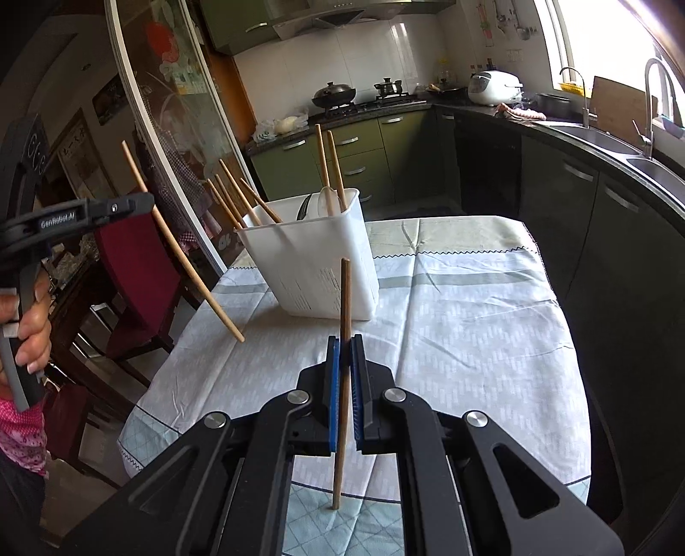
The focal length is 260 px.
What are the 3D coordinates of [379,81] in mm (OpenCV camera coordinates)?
(309, -1615, 1646)

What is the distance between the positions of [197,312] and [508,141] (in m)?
1.191

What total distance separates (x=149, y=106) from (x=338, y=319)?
102.6 cm

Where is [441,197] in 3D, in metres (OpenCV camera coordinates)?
(0.754, -0.632, 1.799)

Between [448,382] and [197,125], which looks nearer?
[448,382]

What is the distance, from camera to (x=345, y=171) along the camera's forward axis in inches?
65.05

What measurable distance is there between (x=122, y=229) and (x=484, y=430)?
1163mm

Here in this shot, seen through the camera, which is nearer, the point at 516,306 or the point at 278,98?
the point at 516,306

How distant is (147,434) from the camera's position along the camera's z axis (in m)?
0.268

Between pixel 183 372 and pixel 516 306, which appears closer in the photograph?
pixel 516 306

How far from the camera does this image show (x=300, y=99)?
5.632 feet

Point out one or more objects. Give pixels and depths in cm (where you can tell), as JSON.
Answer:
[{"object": "red chair", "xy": [137, 273], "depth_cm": 85.7}, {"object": "table", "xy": [471, 308], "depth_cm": 30.1}, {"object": "white plastic utensil holder", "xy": [325, 265], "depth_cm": 28.0}, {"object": "darker wooden chopstick", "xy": [344, 308]}]

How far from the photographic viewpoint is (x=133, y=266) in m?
0.838

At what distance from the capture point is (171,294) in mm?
1116

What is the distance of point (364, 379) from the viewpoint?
8.9cm

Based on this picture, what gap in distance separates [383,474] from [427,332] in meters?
0.168

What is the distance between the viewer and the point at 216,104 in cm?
116.9

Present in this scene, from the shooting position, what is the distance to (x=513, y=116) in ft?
2.337
